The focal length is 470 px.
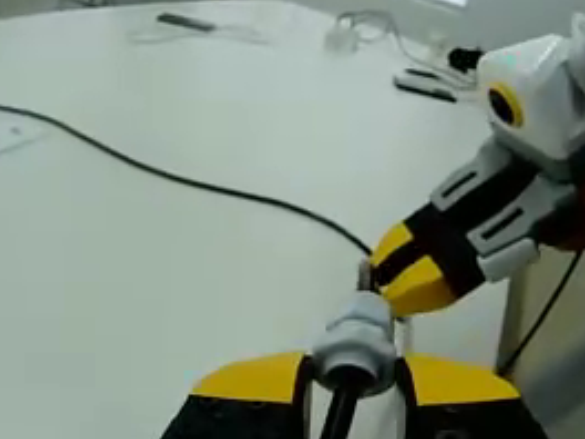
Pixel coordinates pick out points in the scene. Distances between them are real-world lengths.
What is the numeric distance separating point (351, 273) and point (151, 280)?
193mm

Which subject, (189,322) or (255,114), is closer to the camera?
(189,322)

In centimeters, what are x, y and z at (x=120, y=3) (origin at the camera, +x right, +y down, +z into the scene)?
(-64.1, -74.3, 147.6)

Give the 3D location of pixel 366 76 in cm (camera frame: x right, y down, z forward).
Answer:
(18.6, -36.2, 113.9)

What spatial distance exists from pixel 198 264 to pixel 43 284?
0.475ft

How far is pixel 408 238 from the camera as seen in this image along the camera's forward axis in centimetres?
28.0

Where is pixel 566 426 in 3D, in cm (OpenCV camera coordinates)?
(19.0, 16.1, 27.7)

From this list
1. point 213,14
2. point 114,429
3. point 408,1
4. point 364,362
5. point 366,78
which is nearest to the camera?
point 364,362

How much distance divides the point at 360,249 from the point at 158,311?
0.23m

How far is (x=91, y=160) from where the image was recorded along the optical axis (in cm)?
53.2

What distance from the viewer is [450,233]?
10.34 inches

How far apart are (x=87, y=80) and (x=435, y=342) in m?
0.67

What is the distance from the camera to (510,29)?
195.0 cm

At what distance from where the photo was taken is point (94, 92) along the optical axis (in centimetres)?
70.0

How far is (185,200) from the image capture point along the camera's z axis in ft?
1.68

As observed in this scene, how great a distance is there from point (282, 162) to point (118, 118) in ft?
0.82

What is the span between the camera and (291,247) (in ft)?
1.58

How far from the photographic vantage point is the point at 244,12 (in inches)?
61.77

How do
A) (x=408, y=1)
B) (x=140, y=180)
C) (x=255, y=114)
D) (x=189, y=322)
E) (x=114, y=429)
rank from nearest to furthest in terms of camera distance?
(x=114, y=429) < (x=189, y=322) < (x=140, y=180) < (x=255, y=114) < (x=408, y=1)

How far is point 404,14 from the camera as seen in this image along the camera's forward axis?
7.194ft

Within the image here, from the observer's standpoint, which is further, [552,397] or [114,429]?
[552,397]

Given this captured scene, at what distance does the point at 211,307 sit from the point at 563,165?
0.29 meters

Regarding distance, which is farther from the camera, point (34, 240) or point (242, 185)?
point (242, 185)
